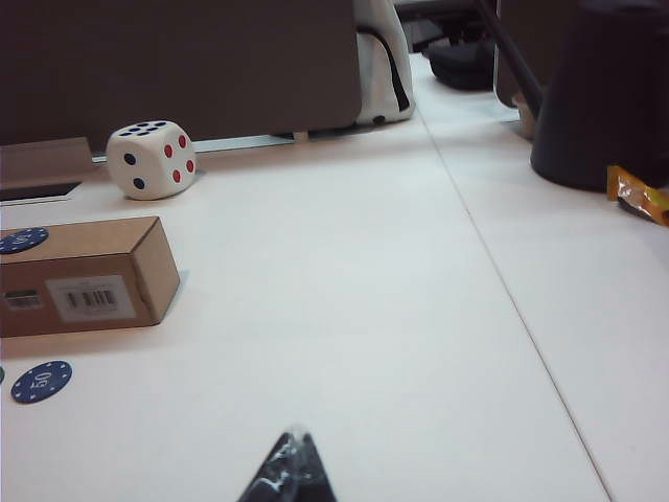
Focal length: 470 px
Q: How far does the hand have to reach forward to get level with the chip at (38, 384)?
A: 168 millimetres.
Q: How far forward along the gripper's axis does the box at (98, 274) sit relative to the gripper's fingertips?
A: 230 millimetres.
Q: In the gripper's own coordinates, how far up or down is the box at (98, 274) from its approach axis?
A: Down by 122 millimetres.
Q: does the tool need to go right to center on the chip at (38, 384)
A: No.
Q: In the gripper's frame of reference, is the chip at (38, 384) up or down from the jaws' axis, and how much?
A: Down by 173 millimetres.
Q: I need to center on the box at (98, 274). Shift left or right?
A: Left.
